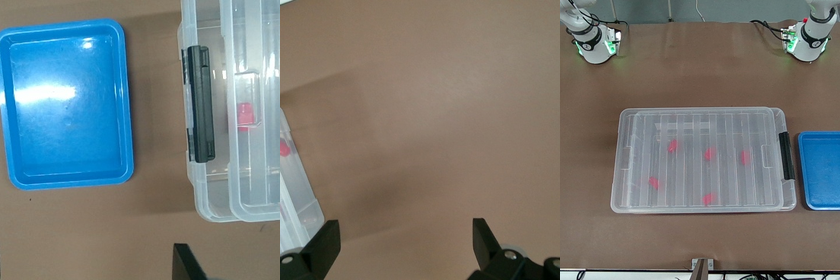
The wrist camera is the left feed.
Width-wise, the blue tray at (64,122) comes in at 26 cm.
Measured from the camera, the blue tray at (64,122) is 63 cm away.
